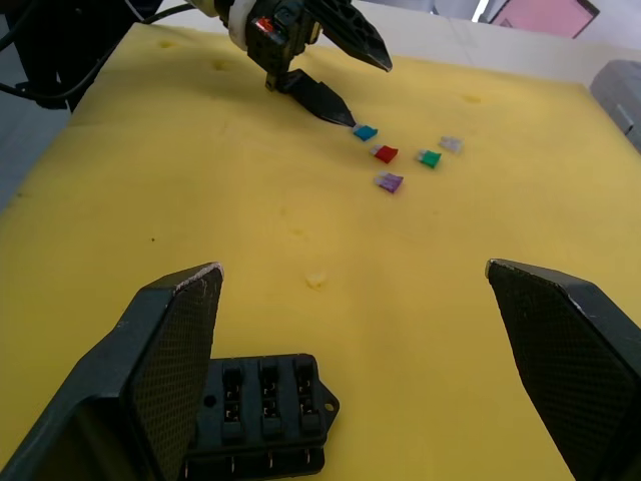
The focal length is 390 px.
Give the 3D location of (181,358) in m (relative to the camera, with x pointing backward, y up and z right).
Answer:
(-0.073, -0.022, -0.027)

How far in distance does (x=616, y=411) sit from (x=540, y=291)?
2.6cm

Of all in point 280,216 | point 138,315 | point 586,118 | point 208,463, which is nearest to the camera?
point 138,315

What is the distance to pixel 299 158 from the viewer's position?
0.30 m

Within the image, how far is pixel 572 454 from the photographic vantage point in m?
0.07

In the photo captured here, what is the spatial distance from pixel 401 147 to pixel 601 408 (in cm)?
29.4

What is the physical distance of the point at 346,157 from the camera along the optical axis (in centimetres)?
31.6

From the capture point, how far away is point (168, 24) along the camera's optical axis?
1.352 ft

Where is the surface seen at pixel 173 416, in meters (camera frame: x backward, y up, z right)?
(-0.070, -0.032, -0.027)

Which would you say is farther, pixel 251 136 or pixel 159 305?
pixel 251 136

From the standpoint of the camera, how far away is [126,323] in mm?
67

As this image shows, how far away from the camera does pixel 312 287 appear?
23.1 centimetres

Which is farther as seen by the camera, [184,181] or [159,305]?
[184,181]

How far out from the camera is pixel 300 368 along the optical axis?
173mm

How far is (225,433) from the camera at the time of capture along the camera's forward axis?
149 mm

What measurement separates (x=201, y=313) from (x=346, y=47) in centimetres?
25.4

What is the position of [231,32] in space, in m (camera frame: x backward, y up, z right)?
(-0.309, 0.163, -0.074)

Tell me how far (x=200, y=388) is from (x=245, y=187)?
0.663 ft

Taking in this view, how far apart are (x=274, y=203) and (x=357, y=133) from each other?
0.367 ft

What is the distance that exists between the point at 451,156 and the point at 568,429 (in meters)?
0.30

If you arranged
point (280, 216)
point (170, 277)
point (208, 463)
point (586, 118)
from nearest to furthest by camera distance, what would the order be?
1. point (170, 277)
2. point (208, 463)
3. point (280, 216)
4. point (586, 118)

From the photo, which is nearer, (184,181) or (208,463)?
(208,463)

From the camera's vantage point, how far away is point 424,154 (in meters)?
0.33
